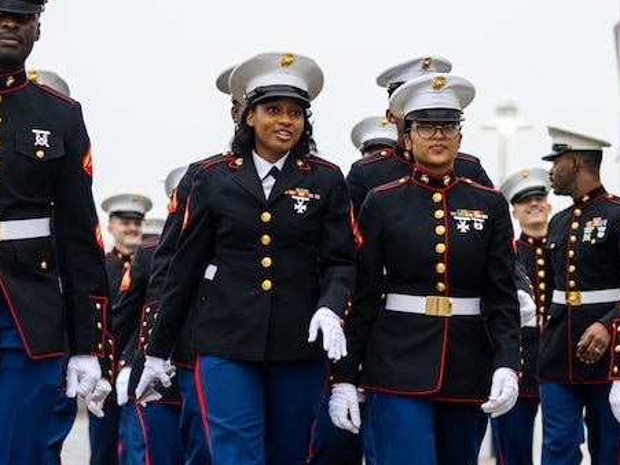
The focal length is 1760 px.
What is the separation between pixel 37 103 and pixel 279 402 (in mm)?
1394

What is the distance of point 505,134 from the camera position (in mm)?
30267

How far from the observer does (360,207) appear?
6946 millimetres

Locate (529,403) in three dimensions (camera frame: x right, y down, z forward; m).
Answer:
(1.30, 1.01, 10.31)

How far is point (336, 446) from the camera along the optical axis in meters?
10.0

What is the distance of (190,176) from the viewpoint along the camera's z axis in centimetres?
679

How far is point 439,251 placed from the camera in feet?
21.9

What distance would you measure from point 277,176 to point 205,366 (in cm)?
77

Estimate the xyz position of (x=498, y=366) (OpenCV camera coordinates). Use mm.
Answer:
(712, 506, 6607)

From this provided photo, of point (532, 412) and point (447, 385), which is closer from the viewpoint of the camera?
point (447, 385)

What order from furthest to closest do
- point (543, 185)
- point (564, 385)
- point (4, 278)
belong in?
point (543, 185), point (564, 385), point (4, 278)

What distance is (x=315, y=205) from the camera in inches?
260

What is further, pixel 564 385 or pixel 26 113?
pixel 564 385

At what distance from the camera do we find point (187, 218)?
6668mm

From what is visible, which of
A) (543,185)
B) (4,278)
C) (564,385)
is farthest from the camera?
(543,185)

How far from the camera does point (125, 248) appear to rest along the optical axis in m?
12.4

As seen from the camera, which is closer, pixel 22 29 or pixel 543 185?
pixel 22 29

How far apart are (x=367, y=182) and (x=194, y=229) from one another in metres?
1.53

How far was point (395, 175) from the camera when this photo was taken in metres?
7.99

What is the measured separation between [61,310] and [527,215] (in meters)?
6.25

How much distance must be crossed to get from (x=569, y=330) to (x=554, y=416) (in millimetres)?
467

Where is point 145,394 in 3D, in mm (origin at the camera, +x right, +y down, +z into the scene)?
(-641, 628, 6835)

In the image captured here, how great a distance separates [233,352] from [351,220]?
73cm
